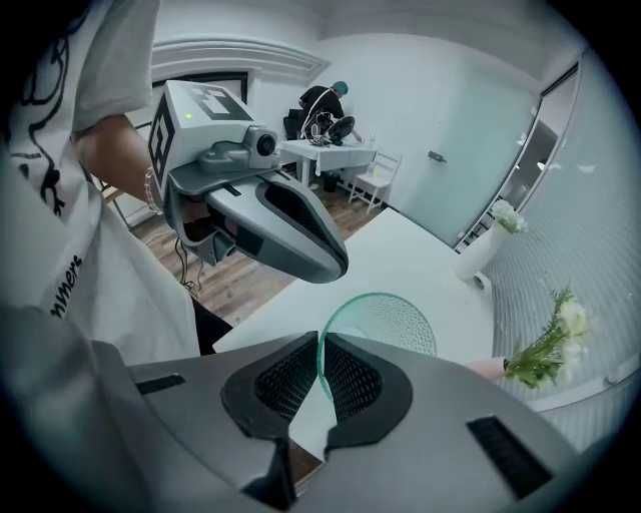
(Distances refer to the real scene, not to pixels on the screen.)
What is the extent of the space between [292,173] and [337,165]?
4.275ft

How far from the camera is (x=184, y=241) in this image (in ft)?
0.34

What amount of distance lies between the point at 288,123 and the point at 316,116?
1.13m

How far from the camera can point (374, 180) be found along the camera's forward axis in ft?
6.11

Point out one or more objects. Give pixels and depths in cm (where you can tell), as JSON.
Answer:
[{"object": "table", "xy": [421, 255], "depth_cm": 48.5}, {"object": "cup", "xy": [391, 319]}]

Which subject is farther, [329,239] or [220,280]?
[220,280]

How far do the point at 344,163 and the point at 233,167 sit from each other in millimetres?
1778

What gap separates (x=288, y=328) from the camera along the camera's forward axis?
0.955 feet

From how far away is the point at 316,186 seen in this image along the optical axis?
2289 mm

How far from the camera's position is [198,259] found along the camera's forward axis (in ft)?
3.90

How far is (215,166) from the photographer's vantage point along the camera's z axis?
3.46 inches

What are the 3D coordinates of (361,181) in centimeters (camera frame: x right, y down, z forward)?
(65.3, -123.8, 227.4)

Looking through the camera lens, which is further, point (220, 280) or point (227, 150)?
point (220, 280)

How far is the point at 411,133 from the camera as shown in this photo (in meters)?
1.39

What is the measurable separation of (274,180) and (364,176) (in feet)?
7.06

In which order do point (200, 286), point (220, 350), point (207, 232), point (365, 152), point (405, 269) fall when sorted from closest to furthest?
point (207, 232)
point (220, 350)
point (405, 269)
point (200, 286)
point (365, 152)

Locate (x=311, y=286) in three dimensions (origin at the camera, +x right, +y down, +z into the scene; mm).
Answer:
(-22, 70, 362)

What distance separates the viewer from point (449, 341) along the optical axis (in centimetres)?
29.5
